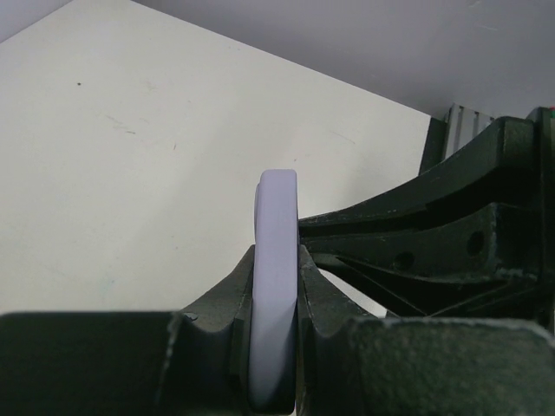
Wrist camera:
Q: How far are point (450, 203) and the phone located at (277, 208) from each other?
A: Approximately 2.5 inches.
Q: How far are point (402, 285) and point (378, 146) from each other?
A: Approximately 15.7 inches.
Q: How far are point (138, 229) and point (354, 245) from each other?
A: Approximately 12.4 inches.
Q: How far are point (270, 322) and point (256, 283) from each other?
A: Approximately 0.4 inches.
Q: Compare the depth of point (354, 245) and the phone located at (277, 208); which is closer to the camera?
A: That would be the phone located at (277, 208).
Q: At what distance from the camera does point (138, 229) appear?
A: Looks like 15.6 inches.
